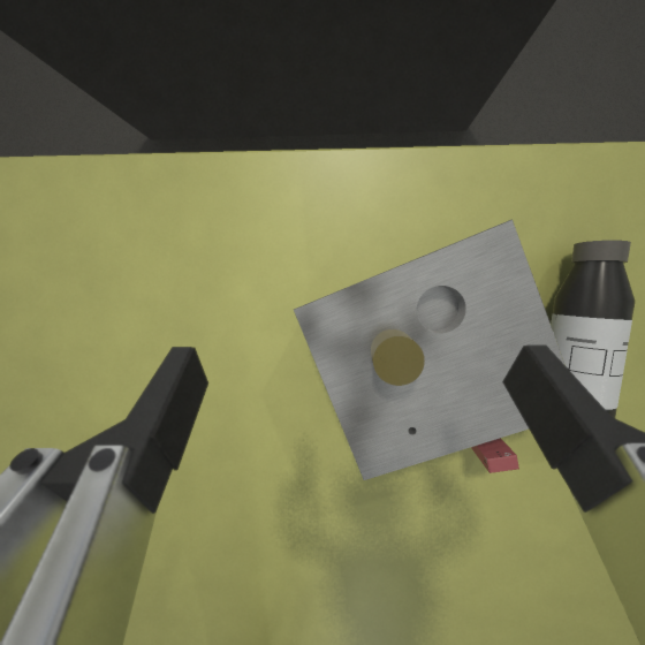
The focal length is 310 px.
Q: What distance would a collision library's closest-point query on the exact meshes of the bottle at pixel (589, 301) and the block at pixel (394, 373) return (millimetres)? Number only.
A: 9
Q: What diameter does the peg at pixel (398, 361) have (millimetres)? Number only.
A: 27
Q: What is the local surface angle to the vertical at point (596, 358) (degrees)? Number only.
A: 72
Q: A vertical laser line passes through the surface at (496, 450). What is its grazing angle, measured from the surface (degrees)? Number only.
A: 0
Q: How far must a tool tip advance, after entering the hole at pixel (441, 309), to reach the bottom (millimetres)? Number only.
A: 14
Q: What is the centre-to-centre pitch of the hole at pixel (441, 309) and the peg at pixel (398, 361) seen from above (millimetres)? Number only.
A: 38
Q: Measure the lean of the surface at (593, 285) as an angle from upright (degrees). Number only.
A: 49
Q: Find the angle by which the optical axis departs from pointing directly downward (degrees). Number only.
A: 9
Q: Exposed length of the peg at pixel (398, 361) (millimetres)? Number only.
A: 29
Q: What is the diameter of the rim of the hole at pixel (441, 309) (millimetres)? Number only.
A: 29
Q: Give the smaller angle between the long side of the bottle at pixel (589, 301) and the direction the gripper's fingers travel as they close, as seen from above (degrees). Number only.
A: 86
